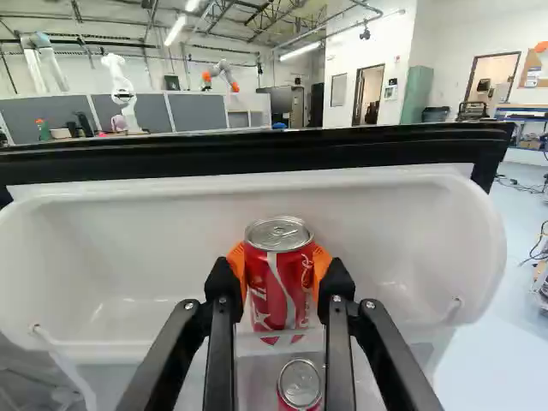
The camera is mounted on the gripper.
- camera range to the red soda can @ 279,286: 0.5 feet
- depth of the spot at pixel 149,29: 18.2 feet
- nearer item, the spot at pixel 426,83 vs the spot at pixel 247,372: the spot at pixel 247,372
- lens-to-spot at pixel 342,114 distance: 23.8 feet
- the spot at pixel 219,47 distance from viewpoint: 21.7 feet
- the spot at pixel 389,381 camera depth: 0.3 feet
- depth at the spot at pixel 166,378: 0.3 feet
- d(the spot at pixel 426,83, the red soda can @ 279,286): 25.5 feet
